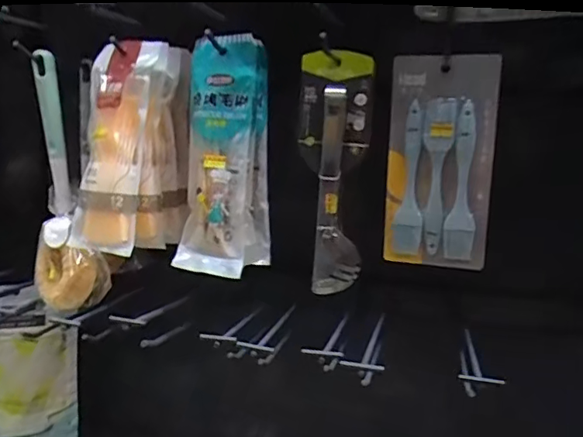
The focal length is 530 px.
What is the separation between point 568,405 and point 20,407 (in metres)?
0.886

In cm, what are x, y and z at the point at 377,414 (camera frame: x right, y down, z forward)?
(16.5, 37.5, 102.0)

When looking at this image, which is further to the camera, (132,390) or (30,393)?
(132,390)

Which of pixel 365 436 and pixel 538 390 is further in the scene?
pixel 365 436

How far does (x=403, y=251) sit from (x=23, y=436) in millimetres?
680

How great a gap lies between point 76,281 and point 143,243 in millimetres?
101

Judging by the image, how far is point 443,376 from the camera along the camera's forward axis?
2.980 feet

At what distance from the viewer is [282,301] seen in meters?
0.885

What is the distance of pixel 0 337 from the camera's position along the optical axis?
31.30 inches

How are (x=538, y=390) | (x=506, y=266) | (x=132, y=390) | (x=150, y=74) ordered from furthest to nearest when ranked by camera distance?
(x=132, y=390), (x=538, y=390), (x=506, y=266), (x=150, y=74)

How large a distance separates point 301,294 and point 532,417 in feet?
1.497

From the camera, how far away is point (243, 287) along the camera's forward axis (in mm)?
868

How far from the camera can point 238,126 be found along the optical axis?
54.6 cm

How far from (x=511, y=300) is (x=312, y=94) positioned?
444 mm

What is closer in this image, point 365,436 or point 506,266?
point 506,266

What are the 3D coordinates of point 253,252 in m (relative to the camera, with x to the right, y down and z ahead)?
(-0.042, 0.038, 0.590)

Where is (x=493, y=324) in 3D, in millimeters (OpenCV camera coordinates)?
(308, 161, 814)

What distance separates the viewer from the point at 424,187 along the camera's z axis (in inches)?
23.12

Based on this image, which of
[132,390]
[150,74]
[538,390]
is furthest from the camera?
[132,390]

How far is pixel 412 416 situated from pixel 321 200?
574 mm

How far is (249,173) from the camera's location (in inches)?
22.37

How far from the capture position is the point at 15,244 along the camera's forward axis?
111.5 centimetres

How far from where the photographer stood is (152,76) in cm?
55.2
